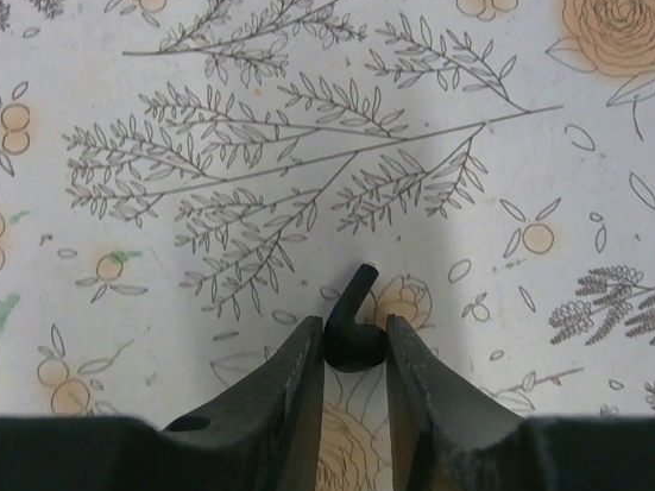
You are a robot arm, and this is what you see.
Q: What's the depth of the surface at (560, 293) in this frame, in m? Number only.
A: 0.149
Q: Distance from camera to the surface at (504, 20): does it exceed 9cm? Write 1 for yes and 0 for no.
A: 1
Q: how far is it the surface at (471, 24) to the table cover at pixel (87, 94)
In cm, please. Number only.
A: 12.4
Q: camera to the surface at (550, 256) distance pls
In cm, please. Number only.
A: 15.1
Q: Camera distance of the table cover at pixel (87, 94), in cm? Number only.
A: 17.1
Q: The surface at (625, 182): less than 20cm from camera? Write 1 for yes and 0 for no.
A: 1
